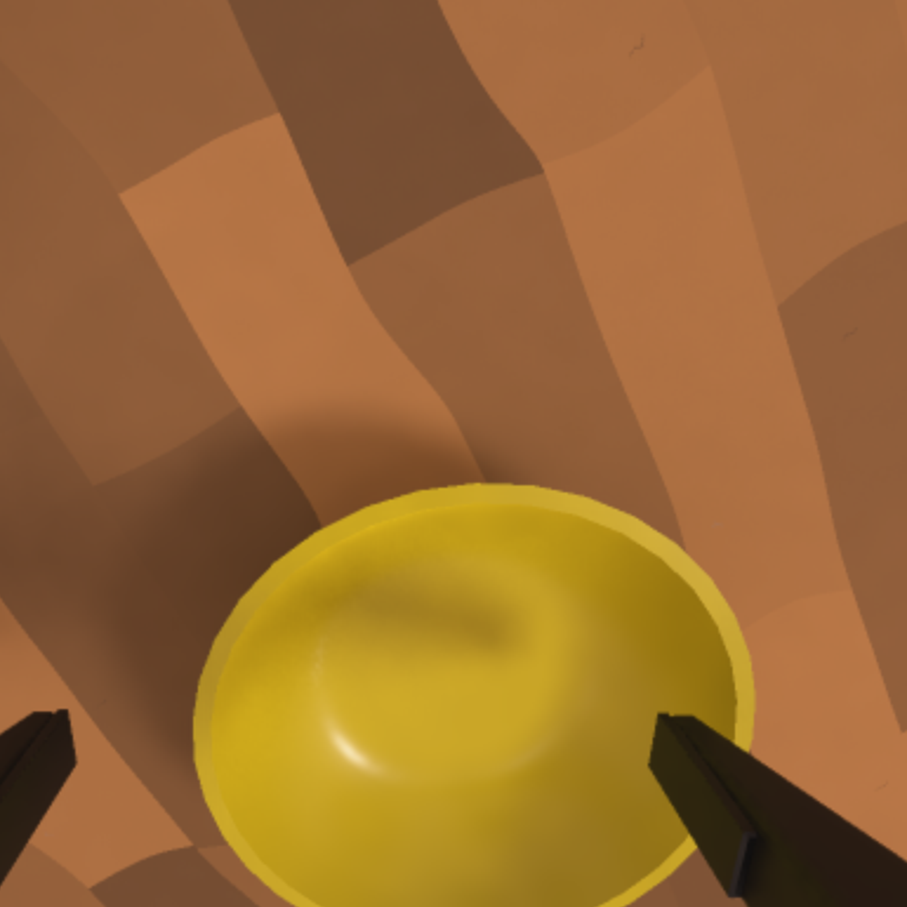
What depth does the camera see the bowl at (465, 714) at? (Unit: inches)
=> 5.2in
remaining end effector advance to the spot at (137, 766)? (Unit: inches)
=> 1.2in
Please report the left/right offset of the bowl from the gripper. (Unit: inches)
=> 0.8in right
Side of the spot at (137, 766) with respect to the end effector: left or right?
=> left
